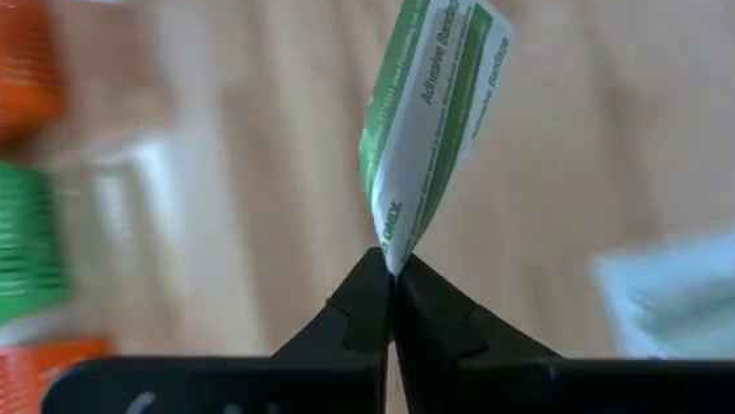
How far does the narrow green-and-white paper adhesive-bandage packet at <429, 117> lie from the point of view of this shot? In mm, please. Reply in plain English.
The camera is 97 mm from the narrow green-and-white paper adhesive-bandage packet at <429, 117>.
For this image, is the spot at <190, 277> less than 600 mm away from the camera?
yes
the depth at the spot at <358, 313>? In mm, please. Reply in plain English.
Somewhere near 71 mm.
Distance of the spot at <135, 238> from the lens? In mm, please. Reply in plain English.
Looks like 257 mm.
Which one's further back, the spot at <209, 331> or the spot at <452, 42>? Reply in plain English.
I'd go with the spot at <209, 331>.
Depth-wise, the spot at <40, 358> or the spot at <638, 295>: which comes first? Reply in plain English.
The spot at <638, 295> is nearer.
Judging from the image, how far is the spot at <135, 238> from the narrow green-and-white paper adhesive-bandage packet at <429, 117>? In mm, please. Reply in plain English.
Estimated: 228 mm.
